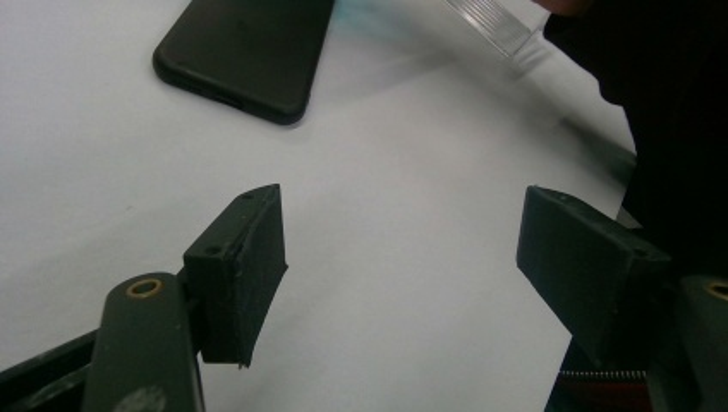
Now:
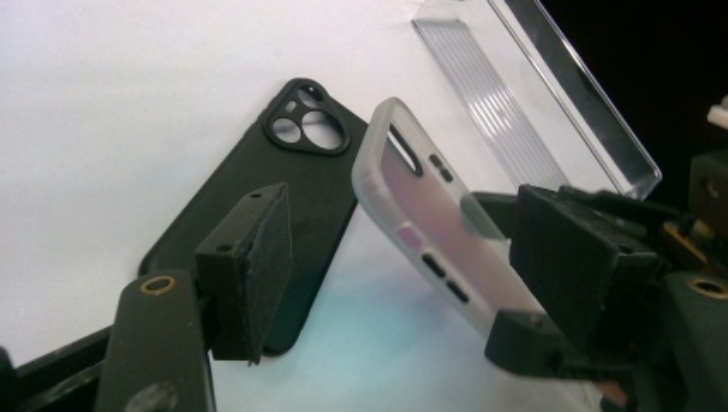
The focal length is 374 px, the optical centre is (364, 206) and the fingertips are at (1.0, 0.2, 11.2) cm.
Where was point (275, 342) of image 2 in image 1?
[285, 104]
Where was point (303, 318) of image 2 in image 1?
[307, 89]
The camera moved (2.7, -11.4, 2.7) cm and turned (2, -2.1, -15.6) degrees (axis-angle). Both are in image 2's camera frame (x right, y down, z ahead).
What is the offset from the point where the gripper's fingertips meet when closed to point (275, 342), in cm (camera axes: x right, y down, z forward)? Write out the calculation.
Same point in image 1: (285, 104)
Lens distortion: small
Without the rotation = (285, 104) rotated by (-2, 2.1, 15.6) degrees = (328, 103)
Shift in y = 103 − 342 = -239 px
Pixels from centre = 103 − 206 = -103 px
Depth = (focal length × move down − pixels from centre × move ahead) / shift = (374 × (-11.4) − (-103) × 2.7) / (-239) = (-4263.6 − (-278.1)) / (-239) = -3985.5 / (-239) = 16.7 cm
Right of the camera = (x − centre x) × depth / focal length = (275 − 364) × 16.7 / 374 = -4.0 cm
Down from the camera = (y − centre y) × depth / focal length = (342 − 206) × 16.7 / 374 = 6.1 cm
From the fingertips = (right, down, depth) − fingertips = (-4.0, 6.1, 16.7) − (1.0, 0.2, 11.2) = (-5.0, 5.9, 5.5) cm
Between the fingers? no
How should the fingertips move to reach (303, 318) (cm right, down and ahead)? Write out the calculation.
Same point in image 1: (307, 89)
Lens distortion: small
Without the rotation = (307, 89) rotated by (-2, 2.1, 15.6) degrees = (353, 94)
Shift in y = 94 − 318 = -224 px
Pixels from centre = 94 − 206 = -112 px
Depth = (focal length × move down − pixels from centre × move ahead) / shift = (374 × (-11.4) − (-112) × 2.7) / (-224) = (-4263.6 − (-302.4)) / (-224) = -3961.2 / (-224) = 17.7 cm
Right of the camera = (x − centre x) × depth / focal length = (303 − 364) × 17.7 / 374 = -2.9 cm
Down from the camera = (y − centre y) × depth / focal length = (318 − 206) × 17.7 / 374 = 5.3 cm
From the fingertips = (right, down, depth) − fingertips = (-2.9, 5.3, 17.7) − (1.0, 0.2, 11.2) = (-3.9, 5.1, 6.5) cm
Between the fingers? no
